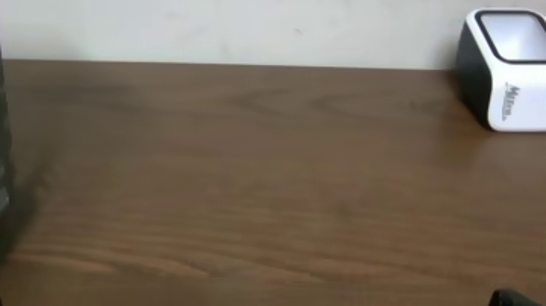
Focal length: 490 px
The surface at (79, 32) appears at a camera distance of 23.1 inches.
From the viewpoint of this photo, the surface at (452, 28) is 23.3 inches away.
In this image, the depth of the surface at (423, 12) is roughly 22.8 inches.
